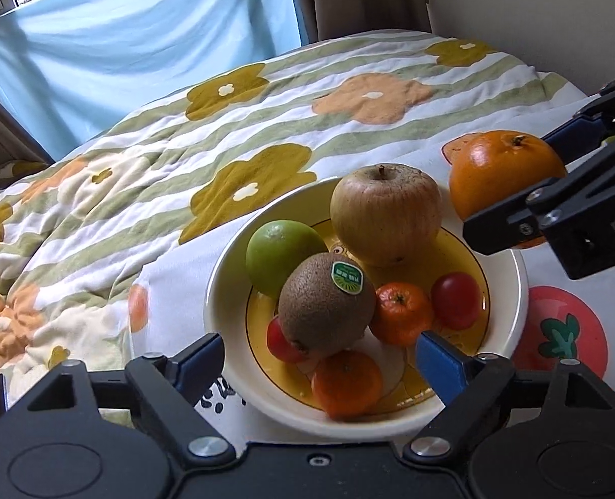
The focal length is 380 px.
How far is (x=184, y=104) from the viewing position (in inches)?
41.34

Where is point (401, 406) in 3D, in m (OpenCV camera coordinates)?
(0.050, 0.084, 0.184)

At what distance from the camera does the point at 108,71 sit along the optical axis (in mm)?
1198

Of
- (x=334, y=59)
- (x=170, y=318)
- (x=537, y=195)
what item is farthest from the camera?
(x=334, y=59)

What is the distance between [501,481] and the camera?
47 millimetres

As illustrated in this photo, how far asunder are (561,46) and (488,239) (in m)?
1.13

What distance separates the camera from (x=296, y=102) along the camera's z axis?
0.90 meters

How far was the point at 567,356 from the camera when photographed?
0.18 metres

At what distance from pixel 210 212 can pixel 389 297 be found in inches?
20.44

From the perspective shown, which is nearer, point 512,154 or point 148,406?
point 148,406

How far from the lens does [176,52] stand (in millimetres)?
1269

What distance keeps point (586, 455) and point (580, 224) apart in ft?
0.20

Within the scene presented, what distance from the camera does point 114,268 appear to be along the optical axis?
0.63 m

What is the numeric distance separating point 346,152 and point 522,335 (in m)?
0.54

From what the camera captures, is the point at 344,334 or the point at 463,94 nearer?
the point at 344,334

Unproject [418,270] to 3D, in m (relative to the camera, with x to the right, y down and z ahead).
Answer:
(0.075, 0.014, 0.245)

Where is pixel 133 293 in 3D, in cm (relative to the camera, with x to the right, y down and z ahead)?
(-15.0, 3.7, 29.9)

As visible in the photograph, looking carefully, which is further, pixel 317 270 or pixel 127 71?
pixel 127 71

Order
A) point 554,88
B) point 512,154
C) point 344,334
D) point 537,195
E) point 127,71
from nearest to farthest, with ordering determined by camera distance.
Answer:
1. point 537,195
2. point 512,154
3. point 344,334
4. point 554,88
5. point 127,71

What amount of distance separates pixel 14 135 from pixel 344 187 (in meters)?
1.53

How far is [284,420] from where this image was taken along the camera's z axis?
16.9 centimetres

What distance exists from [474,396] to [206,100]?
1120mm

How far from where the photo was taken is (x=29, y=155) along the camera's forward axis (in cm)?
118.3
